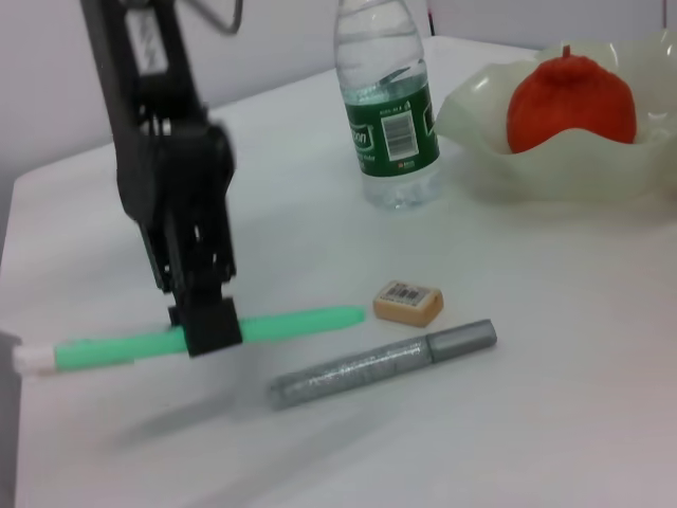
1. Quick one: in the image, is the fruit plate located at (x=579, y=164) right of the small tan eraser or left of it?
right
2. Quick check: is the small tan eraser too wide for fingers that open to 40 mm?
no
3. Quick one: in the image, is the small tan eraser down or up from the fruit plate located at (x=579, y=164)?
down
